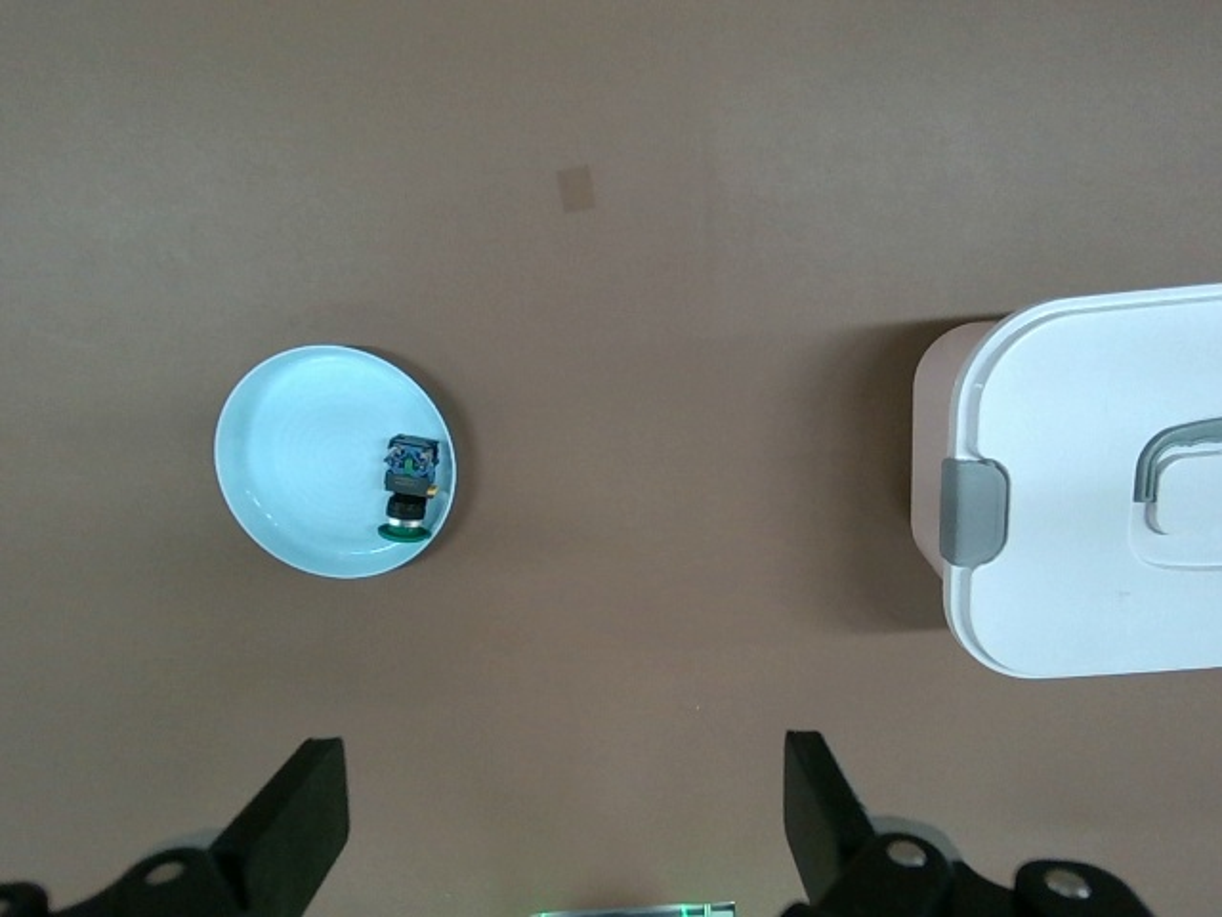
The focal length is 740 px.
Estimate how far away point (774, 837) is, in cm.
67.4
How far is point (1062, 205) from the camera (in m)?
0.53
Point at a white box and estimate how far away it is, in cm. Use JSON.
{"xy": [1091, 480], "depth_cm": 42.8}
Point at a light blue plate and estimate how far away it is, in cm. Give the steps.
Position in the image: (287, 428)
Opposite edges: (214, 462), (457, 462)
Size in the image = 457 − 214 = 243 px
True size ≈ 18.7 cm
Depth = focal length × true size / size in the image = 740 × 18.7 / 243 = 56.9 cm
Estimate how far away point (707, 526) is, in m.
0.60
